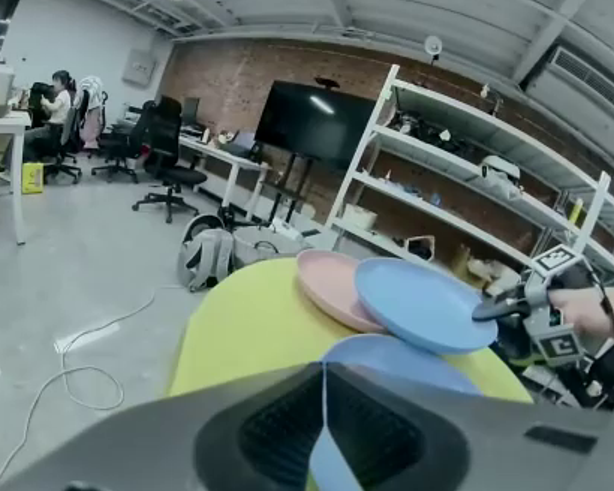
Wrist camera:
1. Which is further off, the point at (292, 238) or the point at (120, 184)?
the point at (120, 184)
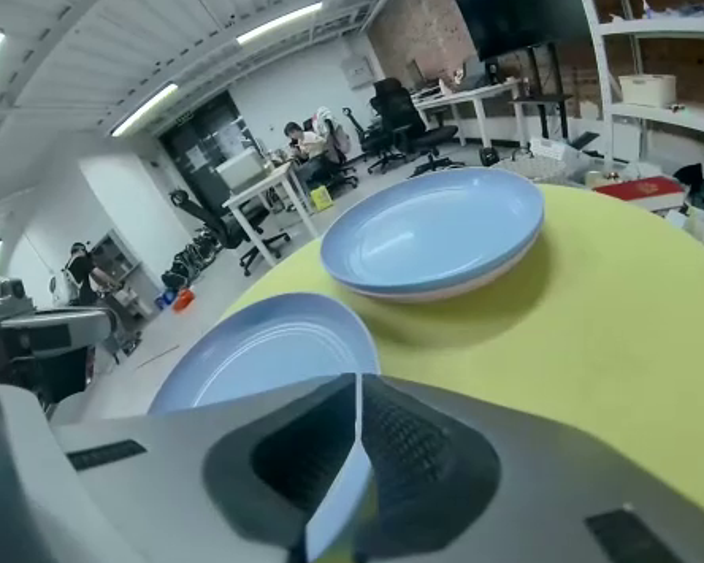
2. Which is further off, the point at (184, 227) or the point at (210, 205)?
the point at (210, 205)
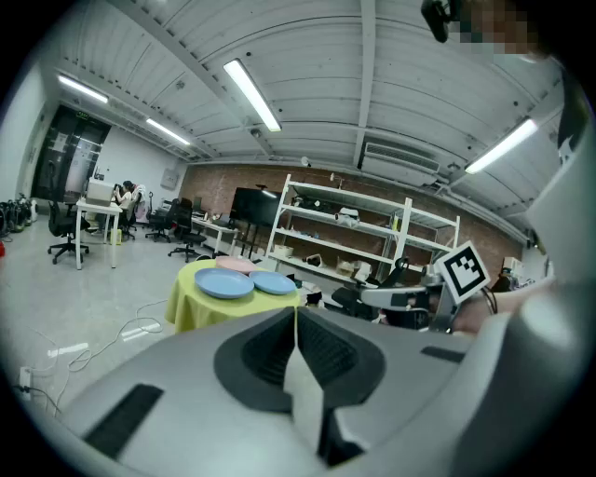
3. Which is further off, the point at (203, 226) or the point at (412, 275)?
the point at (203, 226)
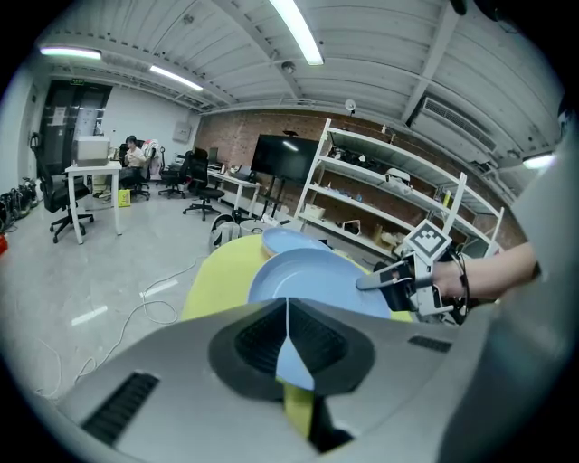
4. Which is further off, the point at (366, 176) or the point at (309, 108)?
the point at (309, 108)
